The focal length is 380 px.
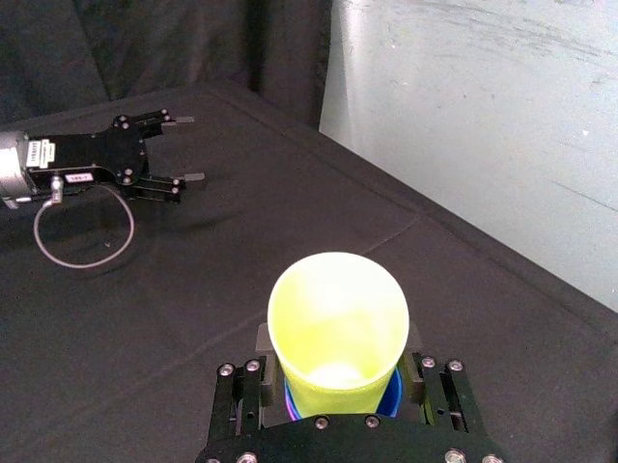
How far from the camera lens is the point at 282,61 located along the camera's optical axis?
82.5 centimetres

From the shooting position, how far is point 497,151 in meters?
0.68

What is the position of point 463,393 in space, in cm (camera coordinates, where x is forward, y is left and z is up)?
(14.5, -5.8, -6.0)

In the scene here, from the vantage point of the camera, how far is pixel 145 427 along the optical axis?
0.28 metres

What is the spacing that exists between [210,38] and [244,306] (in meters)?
0.62

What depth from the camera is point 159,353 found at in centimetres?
32.1

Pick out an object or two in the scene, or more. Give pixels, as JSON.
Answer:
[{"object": "yellow-green cup", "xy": [337, 328]}]

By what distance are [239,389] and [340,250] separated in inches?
10.87

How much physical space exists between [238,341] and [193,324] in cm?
4.7

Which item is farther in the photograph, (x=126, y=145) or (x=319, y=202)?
(x=319, y=202)

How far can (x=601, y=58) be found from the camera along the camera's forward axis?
1.647 ft

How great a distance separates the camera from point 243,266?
399 millimetres

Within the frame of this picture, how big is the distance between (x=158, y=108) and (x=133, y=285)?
43.9cm

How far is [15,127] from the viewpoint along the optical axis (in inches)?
25.01

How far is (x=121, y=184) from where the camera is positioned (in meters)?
0.34

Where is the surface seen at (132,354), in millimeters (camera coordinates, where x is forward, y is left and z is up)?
(320, 153, -99)

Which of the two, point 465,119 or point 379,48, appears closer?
point 465,119

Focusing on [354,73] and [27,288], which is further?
[354,73]
